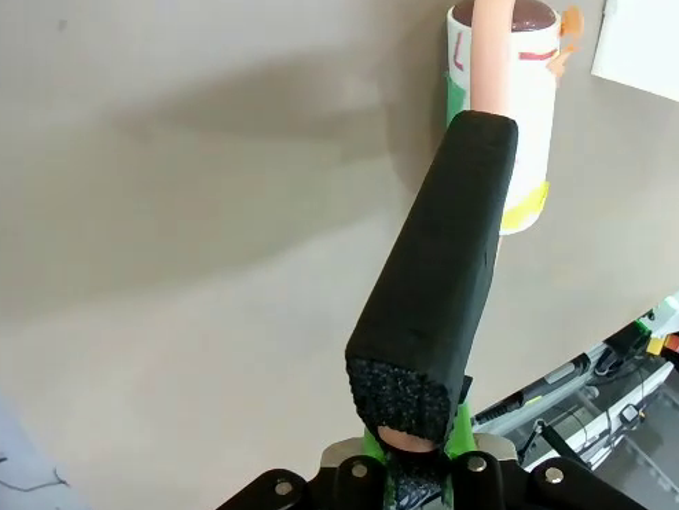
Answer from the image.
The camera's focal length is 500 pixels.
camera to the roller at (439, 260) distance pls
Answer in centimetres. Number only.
9.6
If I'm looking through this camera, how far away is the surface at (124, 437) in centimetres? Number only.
25.1
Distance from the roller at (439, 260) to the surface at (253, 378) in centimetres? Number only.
19.9
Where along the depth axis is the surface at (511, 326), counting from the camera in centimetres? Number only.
38.0
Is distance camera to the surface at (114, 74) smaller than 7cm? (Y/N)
N
